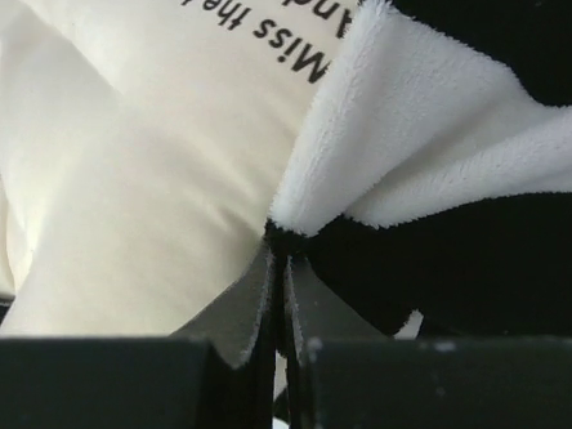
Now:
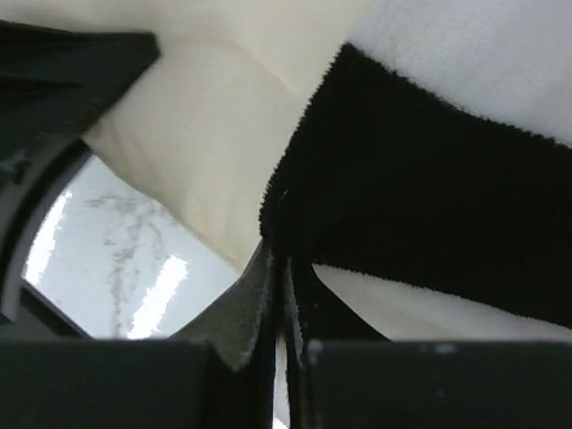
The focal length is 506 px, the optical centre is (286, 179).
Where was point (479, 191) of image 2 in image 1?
hidden
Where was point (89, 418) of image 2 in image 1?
on the gripper
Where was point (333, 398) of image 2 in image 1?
on the gripper
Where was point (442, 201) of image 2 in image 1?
hidden
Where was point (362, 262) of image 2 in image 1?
moved
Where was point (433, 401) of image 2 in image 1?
on the gripper
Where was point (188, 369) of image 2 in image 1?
on the gripper
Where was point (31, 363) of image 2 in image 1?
on the gripper
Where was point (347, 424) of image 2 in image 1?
on the gripper
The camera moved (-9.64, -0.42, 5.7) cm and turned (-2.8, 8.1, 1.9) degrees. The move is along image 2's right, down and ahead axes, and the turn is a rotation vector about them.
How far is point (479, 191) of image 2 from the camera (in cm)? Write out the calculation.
Match in image 1: hidden, so can't triangulate
Depth: about 17.6 cm
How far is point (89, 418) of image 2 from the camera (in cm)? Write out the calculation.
Match in image 1: it moves with the camera, so can't triangulate
Depth: about 3.1 cm
